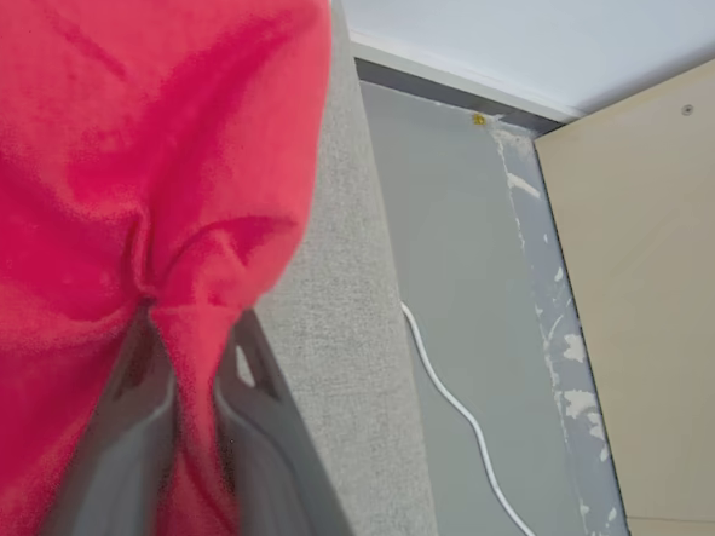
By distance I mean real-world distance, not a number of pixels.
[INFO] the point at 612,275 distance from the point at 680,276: 8.3 cm
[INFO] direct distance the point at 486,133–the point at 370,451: 79.1 cm
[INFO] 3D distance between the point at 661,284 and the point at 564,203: 18.4 cm
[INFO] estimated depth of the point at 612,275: 90.7 cm
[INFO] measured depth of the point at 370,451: 21.4 cm
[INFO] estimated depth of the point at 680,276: 84.5 cm
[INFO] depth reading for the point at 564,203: 97.4 cm
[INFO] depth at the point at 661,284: 86.0 cm
